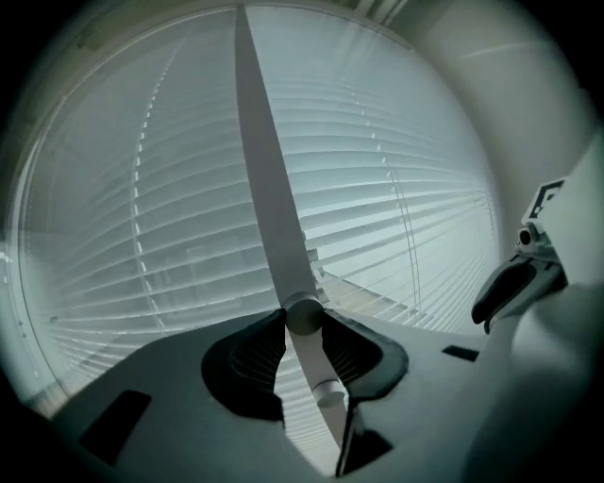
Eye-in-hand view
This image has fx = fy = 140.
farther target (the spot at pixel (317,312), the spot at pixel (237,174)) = the spot at pixel (237,174)
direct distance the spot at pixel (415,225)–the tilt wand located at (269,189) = 21.8 cm
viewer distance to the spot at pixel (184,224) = 11.0 cm
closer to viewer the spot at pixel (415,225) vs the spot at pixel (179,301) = the spot at pixel (179,301)
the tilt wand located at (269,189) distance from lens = 10.8 cm
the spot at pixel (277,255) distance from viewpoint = 11.0 cm
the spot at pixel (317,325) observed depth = 9.7 cm
